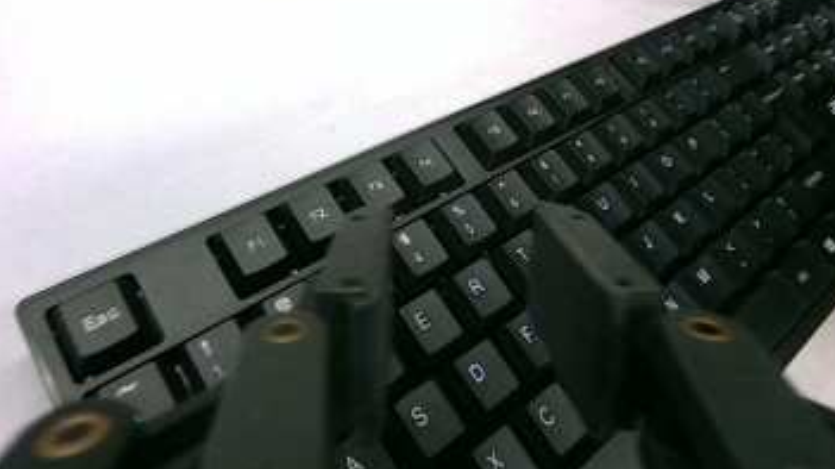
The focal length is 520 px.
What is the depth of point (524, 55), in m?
0.227
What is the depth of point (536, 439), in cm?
12.7
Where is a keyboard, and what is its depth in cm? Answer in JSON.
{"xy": [712, 134], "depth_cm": 19.8}
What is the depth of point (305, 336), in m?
0.065
